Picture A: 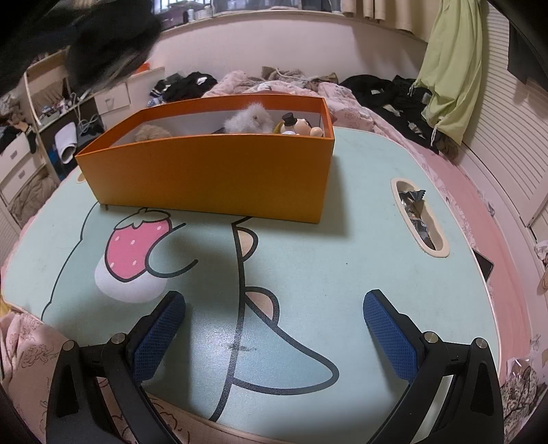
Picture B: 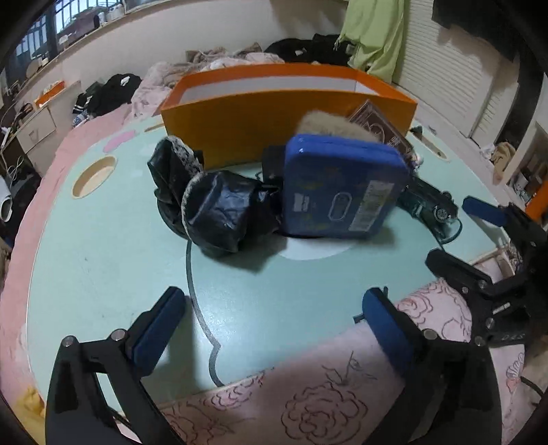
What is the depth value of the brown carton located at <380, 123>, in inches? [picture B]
Depth: 5.6 inches.
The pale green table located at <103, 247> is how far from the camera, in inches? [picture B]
It's roughly 5.6 inches from the lens.
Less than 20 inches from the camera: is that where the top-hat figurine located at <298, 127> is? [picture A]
yes
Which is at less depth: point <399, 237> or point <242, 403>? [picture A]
Pretty sure it's point <242, 403>.
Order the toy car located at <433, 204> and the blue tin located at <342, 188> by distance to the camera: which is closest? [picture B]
The blue tin is in front.
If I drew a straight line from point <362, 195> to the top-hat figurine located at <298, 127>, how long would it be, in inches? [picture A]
approx 3.7 inches
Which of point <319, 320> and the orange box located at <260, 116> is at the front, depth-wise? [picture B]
It's point <319, 320>.
